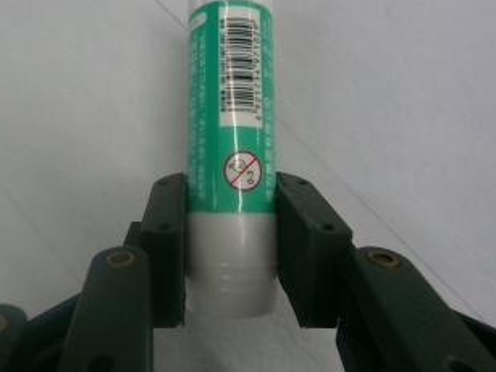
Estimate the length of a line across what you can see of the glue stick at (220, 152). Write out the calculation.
Actual size ≈ 1.9 cm
Endpoints: (188, 152), (273, 152)
Size in the image = 273 - 188 = 85 px
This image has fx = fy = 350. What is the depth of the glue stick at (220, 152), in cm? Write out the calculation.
Distance = focal length × actual size / size in the image = 350 × 1.9 / 85 = 7.8 cm
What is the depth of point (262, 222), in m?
0.077
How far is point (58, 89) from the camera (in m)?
0.133
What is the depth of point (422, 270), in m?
0.121
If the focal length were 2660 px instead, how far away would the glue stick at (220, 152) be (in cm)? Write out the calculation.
Distance = focal length × actual size / size in the image = 2660 × 1.9 / 85 = 59.5 cm
